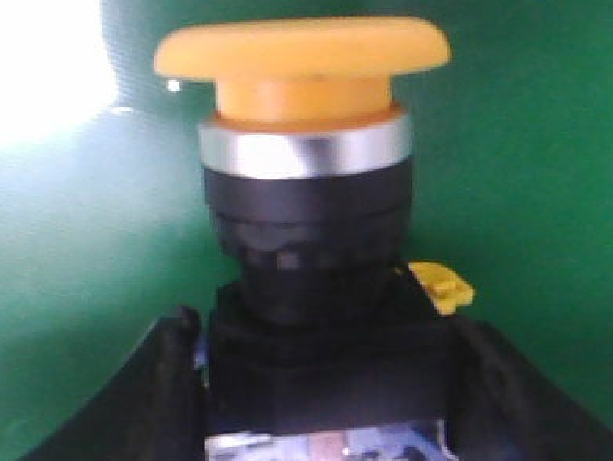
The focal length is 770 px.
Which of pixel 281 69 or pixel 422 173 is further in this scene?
pixel 422 173

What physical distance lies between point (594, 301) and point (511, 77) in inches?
1.85

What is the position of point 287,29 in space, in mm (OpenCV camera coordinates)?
(-2, -26, 97)

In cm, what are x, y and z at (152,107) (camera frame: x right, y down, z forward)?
(-2.7, -2.2, 13.5)

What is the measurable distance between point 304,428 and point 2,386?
71mm

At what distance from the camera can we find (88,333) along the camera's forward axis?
0.148 m

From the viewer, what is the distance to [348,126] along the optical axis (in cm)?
9.9

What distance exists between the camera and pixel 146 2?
12.9 cm

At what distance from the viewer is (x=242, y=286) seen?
0.114 m

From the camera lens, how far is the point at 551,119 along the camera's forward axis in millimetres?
135

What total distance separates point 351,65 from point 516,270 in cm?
6.5

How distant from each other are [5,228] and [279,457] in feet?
0.217

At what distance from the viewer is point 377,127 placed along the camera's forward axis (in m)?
0.100

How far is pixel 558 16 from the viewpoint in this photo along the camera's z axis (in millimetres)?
130

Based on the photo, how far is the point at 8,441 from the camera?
0.153m

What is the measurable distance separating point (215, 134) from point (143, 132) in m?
0.037

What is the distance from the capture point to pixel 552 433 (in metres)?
0.087

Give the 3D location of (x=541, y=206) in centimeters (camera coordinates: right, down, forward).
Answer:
(4.3, -0.4, 14.0)

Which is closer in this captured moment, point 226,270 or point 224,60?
point 224,60

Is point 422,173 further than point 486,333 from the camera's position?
Yes

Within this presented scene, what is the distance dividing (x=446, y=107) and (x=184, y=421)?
0.226 feet
